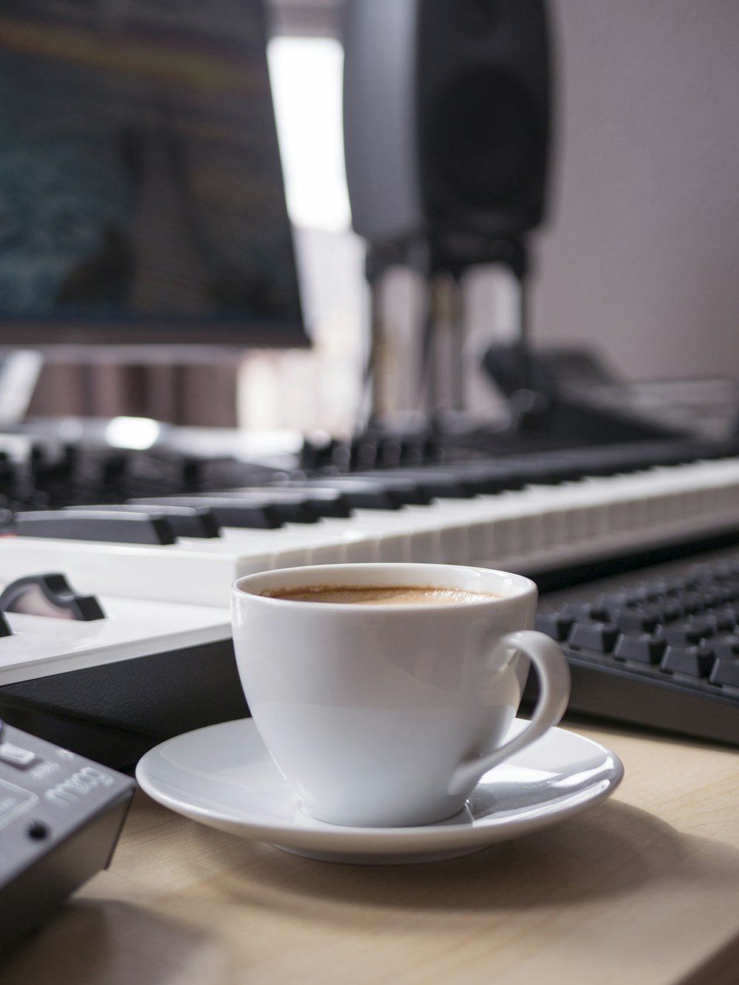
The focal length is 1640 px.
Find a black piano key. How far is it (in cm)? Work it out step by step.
Position in the image: (94, 527)
Opposite edges: (12, 523), (174, 531)
Apparent span = √((174 - 12)² + (531 - 523)²) = 162 px
Actual span ≈ 6.7 cm
Depth = focal length · actual span / apparent span = 1640 · 6.7 / 162 = 67.8 cm
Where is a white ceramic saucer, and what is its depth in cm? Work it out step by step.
Position in the image: (278, 816)
Opposite edges: (144, 789), (609, 793)
Apparent span = √((609 - 144)² + (793 - 789)²) = 465 px
Actual span ≈ 14.7 cm
Depth = focal length · actual span / apparent span = 1640 · 14.7 / 465 = 51.8 cm
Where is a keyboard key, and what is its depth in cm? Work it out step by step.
Position in the image: (688, 661)
Opposite edges: (662, 659), (712, 661)
Apparent span = √((712 - 662)² + (661 - 659)²) = 50 px
Actual span ≈ 1.9 cm
Depth = focal length · actual span / apparent span = 1640 · 1.9 / 50 = 62.3 cm
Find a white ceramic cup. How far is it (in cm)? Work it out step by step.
Position in the image: (392, 688)
Opposite edges: (242, 682), (567, 688)
Apparent span = √((567 - 242)² + (688 - 682)²) = 325 px
Actual span ≈ 9.9 cm
Depth = focal length · actual span / apparent span = 1640 · 9.9 / 325 = 50.0 cm
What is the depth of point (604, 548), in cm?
85.8
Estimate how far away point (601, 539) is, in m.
0.865
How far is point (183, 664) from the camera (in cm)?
56.8
